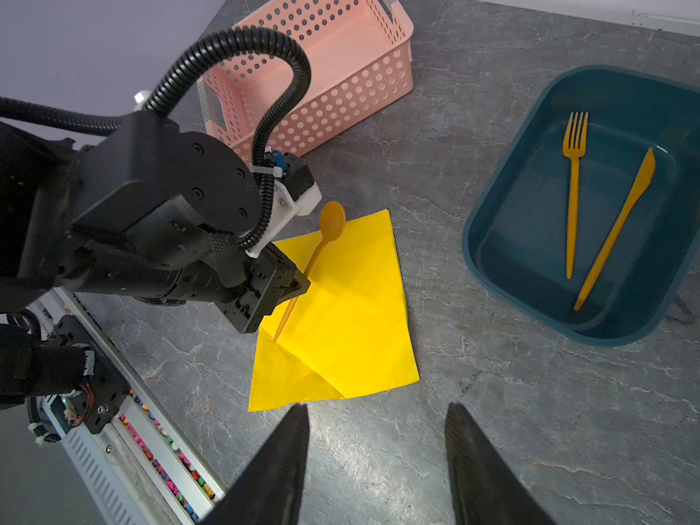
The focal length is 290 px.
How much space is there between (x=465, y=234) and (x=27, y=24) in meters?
0.73

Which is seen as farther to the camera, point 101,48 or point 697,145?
point 101,48

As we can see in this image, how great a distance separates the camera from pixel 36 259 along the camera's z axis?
0.16m

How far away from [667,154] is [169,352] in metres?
0.66

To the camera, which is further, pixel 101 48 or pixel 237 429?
pixel 101 48

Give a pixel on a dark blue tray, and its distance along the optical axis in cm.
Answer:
(468, 236), 27.8 cm

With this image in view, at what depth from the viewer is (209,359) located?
42.3 cm

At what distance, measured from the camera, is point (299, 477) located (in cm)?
8.8

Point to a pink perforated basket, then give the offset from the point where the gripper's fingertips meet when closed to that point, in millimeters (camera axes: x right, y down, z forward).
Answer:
(360, 91), offset (8, -260, 287)

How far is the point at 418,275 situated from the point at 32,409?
61.2 centimetres

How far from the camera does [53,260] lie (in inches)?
6.22

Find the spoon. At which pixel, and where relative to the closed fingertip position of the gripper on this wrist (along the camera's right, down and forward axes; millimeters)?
(332, 222), offset (-29, -97, 292)

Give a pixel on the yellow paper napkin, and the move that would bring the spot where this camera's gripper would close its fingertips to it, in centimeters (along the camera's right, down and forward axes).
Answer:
[350,318], offset (-0.5, 1.6, 26.4)

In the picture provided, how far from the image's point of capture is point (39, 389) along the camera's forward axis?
0.42 m

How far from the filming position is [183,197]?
0.484 ft

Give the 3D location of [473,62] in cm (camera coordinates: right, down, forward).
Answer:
(17.5, -26.6, 39.3)

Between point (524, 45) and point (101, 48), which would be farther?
point (101, 48)

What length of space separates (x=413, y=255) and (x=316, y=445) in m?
0.23

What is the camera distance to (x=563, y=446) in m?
0.26

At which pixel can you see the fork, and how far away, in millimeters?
(572, 190), 298 millimeters

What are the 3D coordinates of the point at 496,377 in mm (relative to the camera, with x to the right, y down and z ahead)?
(151, 111, 293)

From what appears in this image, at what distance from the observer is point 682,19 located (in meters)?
0.31
